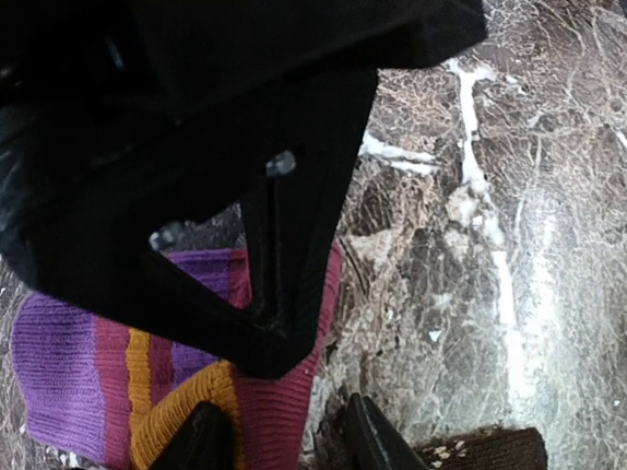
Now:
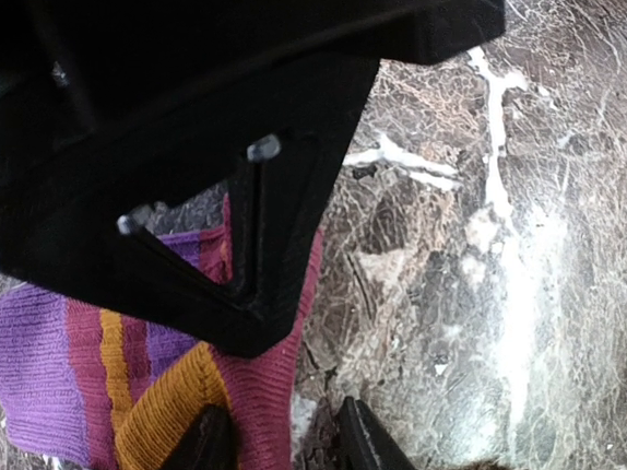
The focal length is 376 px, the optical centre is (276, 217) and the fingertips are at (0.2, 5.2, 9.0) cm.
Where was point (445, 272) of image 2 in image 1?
[430, 246]
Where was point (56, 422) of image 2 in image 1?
[75, 419]
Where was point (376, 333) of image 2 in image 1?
[371, 307]
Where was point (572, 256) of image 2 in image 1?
[552, 222]
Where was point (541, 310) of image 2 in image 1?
[527, 274]
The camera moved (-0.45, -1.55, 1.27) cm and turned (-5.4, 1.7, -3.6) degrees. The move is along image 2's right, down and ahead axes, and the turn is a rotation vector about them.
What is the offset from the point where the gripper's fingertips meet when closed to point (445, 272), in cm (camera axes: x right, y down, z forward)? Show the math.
Same point in image 1: (430, 246)
Lens distortion: significant, but it mostly cancels in the depth
Corrected for the turn = (430, 246) rotated by (5.4, -1.7, 3.6) degrees = (416, 220)
Disparity in y = 220 − 272 = -52 px
Pixels from centre = 220 − 217 = 3 px
Depth = (focal length × move down − pixels from centre × move ahead) / disparity = (376 × (-1.55) − 3 × 1.27) / (-52) = (-582.8 − 3.81) / (-52) = -586.61 / (-52) = 11.3 cm
Right of the camera ≈ 5.5 cm
Down from the camera ≈ 1.8 cm
Offset = (right, down, depth) − fingertips = (5.5, 1.8, 11.3) − (0.2, 5.2, 9.0) = (5.3, -3.4, 2.3) cm
Between the fingers? no
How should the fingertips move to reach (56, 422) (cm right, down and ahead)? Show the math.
Same point in image 1: (75, 419)
Lens distortion: too large to triangulate
Estimated depth ≈ 10.8 cm
Right of the camera ≈ -8.1 cm
Down from the camera ≈ 7.6 cm
Offset = (right, down, depth) − fingertips = (-8.1, 7.6, 10.8) − (0.2, 5.2, 9.0) = (-8.3, 2.4, 1.8) cm
Between the fingers? no
